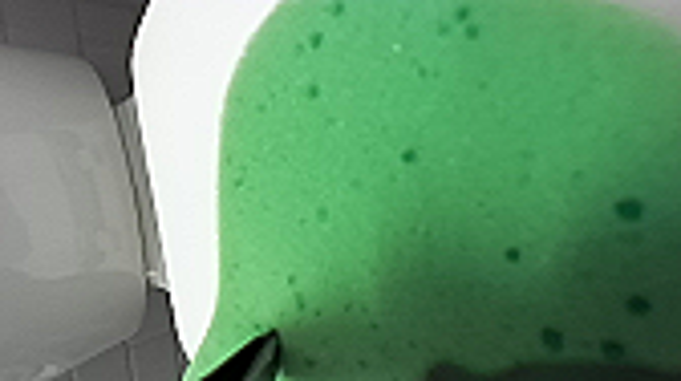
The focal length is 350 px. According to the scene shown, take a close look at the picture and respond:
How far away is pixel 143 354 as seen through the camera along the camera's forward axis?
608 millimetres

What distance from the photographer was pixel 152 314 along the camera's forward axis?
61.3 cm
